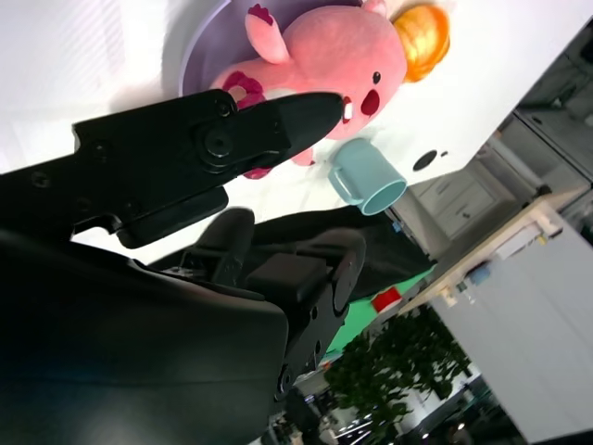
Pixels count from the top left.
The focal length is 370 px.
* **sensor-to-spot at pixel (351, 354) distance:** 4.70 m
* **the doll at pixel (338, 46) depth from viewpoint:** 0.28 m
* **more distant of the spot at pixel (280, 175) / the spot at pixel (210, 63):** the spot at pixel (280, 175)
